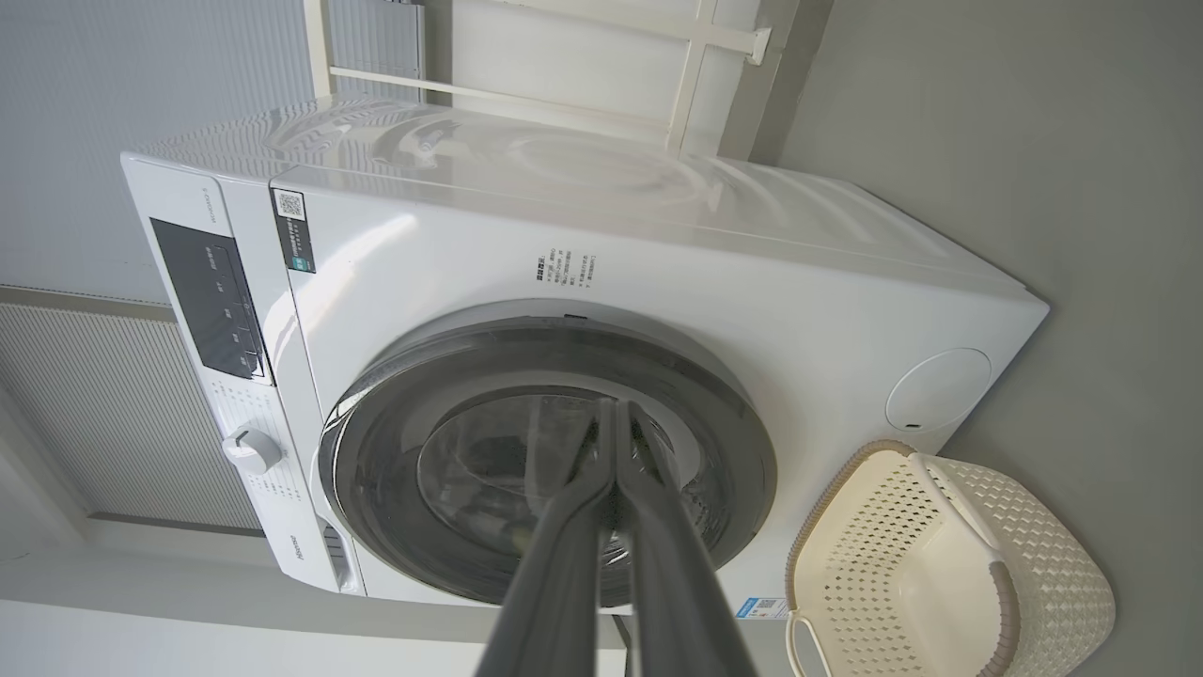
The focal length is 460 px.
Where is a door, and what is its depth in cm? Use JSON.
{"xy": [732, 450], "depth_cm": 41.1}
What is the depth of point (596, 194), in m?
0.41
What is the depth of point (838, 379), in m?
0.43
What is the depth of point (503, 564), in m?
0.58
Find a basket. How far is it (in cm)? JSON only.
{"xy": [939, 583], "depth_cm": 51.0}
